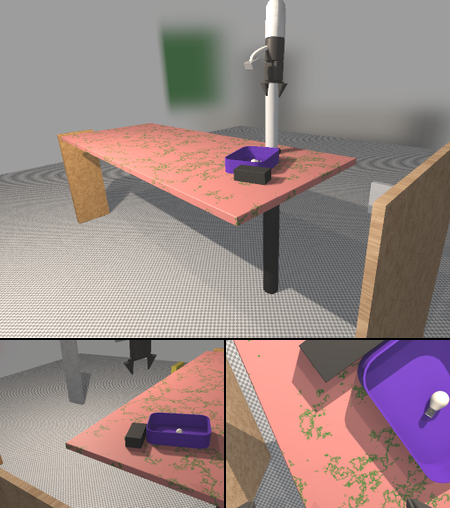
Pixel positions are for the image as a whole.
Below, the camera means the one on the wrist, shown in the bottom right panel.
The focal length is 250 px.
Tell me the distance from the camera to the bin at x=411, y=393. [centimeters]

About 40.8 centimetres

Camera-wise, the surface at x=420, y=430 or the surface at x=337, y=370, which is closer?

The surface at x=337, y=370

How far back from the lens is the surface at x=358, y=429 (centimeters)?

About 42.8 centimetres

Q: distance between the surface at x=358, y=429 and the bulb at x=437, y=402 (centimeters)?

About 13.2 centimetres

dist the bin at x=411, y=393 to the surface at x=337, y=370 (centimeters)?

About 14.0 centimetres

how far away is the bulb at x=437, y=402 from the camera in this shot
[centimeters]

About 39.0 centimetres

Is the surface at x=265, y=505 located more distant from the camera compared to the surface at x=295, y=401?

Yes

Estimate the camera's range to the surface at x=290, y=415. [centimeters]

About 41.1 centimetres

